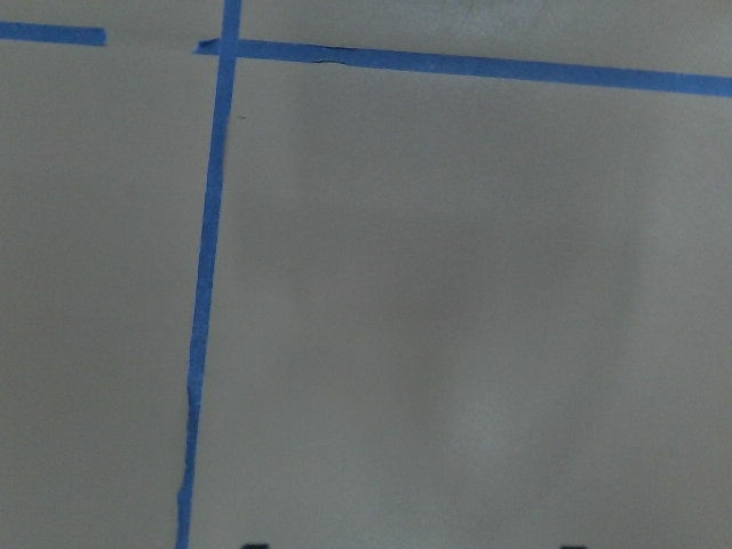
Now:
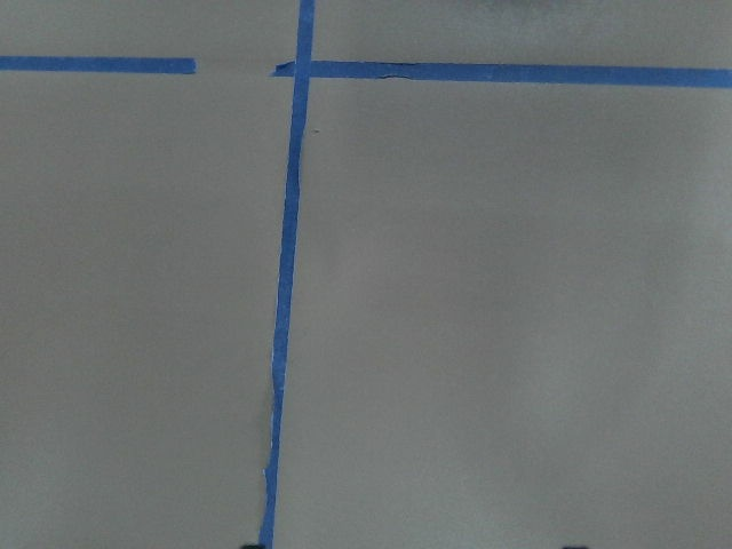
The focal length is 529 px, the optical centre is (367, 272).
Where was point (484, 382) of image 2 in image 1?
[420, 396]
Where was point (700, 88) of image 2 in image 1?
[648, 91]
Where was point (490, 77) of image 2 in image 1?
[433, 68]
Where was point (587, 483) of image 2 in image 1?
[525, 503]
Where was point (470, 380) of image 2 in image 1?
[406, 394]
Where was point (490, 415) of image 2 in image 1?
[426, 432]
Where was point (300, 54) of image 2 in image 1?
[226, 31]
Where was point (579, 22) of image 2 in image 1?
[527, 14]
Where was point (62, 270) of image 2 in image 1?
out of view
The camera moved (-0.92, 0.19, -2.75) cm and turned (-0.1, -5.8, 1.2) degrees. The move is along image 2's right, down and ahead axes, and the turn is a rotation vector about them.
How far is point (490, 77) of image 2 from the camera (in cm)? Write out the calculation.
Same point in image 1: (433, 68)
Lens distortion: small
Without the rotation = (433, 68) rotated by (0.1, 5.8, -1.2) degrees = (484, 61)
Shift in y = 61 - 77 = -16 px
Pixels from centre = 61 - 272 = -211 px
Depth = (focal length * move down - pixels from centre * move ahead) / shift = (529 * 0.19 - (-211) * (-2.75)) / (-16) = (100.51 - 580.25) / (-16) = -479.74 / (-16) = 30.0 cm
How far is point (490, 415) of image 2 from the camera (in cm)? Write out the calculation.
Same point in image 1: (426, 432)
Lens distortion: small
Without the rotation = (426, 432) rotated by (0.1, 5.8, -1.2) degrees = (484, 432)
Shift in y = 432 - 415 = 17 px
Pixels from centre = 432 - 272 = 160 px
Depth = (focal length * move down - pixels from centre * move ahead) / shift = (529 * 0.19 - 160 * (-2.75)) / 17 = (100.51 - (-440)) / 17 = 540.51 / 17 = 31.8 cm
